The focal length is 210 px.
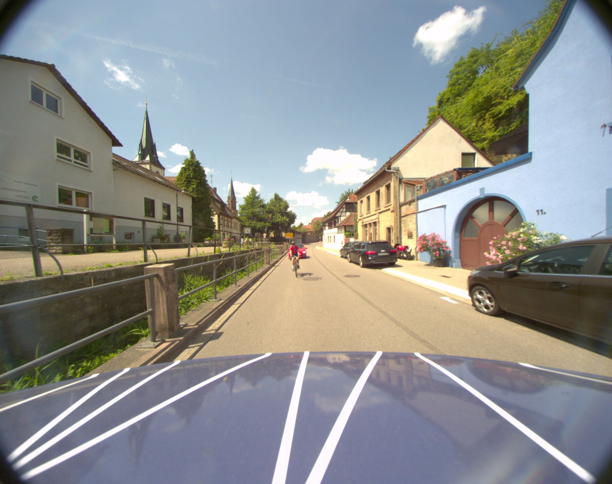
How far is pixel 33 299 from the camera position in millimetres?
2692

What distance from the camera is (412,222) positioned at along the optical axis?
46.4 ft

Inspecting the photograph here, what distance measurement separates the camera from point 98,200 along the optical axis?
14.9 meters

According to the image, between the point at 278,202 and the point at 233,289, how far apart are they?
56.2 metres

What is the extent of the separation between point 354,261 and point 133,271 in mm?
11575

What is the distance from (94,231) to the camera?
9.35 meters

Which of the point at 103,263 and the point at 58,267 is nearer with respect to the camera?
the point at 58,267

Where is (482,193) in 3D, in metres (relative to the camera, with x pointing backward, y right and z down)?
(-8.48, 6.94, -1.99)

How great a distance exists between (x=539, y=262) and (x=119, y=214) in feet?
75.4

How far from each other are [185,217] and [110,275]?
82.7 feet

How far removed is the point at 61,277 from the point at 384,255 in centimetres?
1086

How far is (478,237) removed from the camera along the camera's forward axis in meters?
9.22

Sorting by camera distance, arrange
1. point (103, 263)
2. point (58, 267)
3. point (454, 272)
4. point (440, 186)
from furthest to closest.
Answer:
point (440, 186)
point (454, 272)
point (103, 263)
point (58, 267)

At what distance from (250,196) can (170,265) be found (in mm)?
54142

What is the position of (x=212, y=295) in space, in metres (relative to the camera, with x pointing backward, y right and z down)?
(-5.29, -2.32, 1.25)

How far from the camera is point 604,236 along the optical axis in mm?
5055

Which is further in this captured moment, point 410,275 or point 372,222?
point 372,222

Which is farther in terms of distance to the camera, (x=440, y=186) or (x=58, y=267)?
(x=440, y=186)

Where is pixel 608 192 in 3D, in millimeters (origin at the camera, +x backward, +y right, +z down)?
(-4959, 6960, -1199)

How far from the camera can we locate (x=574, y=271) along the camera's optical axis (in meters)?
3.58

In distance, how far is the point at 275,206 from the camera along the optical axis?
6145 centimetres

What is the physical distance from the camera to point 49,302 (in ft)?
9.39

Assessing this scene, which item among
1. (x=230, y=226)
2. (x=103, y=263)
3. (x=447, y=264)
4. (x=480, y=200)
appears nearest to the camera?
(x=103, y=263)
